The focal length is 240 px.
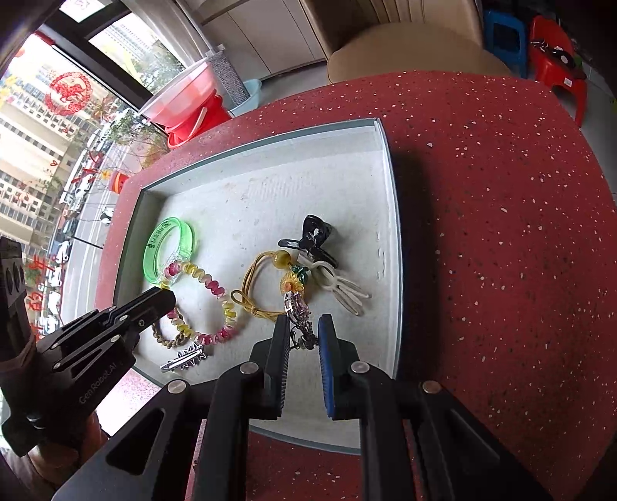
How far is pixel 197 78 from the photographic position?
25.20 inches

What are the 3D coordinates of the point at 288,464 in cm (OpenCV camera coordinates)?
(-1.0, 15.4, 13.2)

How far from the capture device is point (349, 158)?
0.178 metres

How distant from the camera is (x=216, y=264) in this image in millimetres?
199

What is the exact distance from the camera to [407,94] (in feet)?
0.584

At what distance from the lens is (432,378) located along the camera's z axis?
118mm

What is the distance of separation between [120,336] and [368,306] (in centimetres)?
15.3

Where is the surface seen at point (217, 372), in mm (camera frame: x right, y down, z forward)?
(-70, 91, 172)

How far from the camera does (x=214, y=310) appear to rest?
0.188m

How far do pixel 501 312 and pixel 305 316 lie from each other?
12.7 cm

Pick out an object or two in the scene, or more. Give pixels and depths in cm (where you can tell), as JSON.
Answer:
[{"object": "red table", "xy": [501, 231], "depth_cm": 12.1}, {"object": "yellow hair tie", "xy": [262, 286]}, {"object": "small metal charm", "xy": [296, 313], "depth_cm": 12.9}]

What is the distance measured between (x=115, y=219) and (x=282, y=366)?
45.8 centimetres

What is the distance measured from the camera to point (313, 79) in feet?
3.537

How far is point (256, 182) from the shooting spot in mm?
208

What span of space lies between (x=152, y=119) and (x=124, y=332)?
1026 millimetres

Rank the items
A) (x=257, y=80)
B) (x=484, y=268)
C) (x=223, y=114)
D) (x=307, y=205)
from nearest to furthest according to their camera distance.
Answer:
1. (x=484, y=268)
2. (x=307, y=205)
3. (x=223, y=114)
4. (x=257, y=80)

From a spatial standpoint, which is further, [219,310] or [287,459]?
[219,310]

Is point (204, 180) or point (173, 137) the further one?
point (173, 137)
